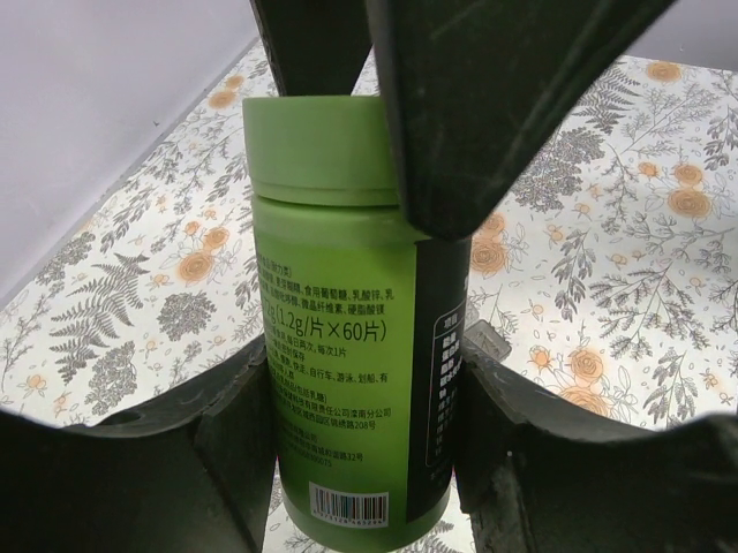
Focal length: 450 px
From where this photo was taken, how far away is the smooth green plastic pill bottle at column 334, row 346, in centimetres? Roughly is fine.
9 centimetres
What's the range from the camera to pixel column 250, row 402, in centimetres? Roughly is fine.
10 centimetres
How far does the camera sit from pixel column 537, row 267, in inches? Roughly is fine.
18 inches
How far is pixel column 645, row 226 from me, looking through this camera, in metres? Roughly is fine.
0.45 metres
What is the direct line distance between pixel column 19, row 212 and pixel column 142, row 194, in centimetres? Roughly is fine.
13 centimetres
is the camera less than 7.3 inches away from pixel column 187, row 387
yes
